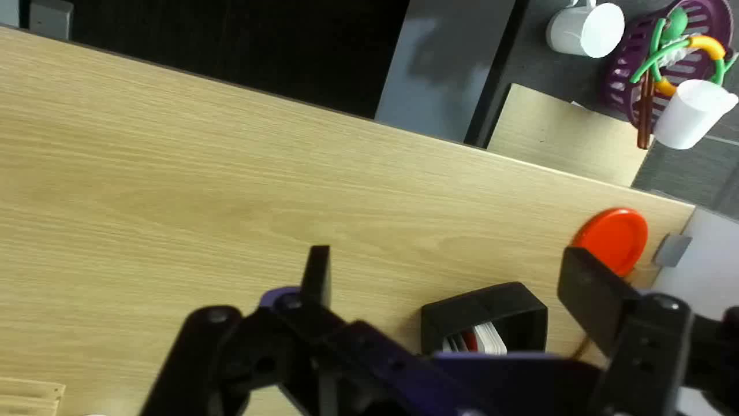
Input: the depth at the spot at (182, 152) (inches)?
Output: Roughly 17.4 inches.
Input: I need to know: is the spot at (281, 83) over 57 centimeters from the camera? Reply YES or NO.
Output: YES
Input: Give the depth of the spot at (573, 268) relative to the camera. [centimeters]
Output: Its depth is about 15.2 centimeters.
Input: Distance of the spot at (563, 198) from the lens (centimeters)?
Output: It's 61.3 centimeters away.
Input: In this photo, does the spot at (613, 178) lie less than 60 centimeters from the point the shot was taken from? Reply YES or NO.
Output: NO
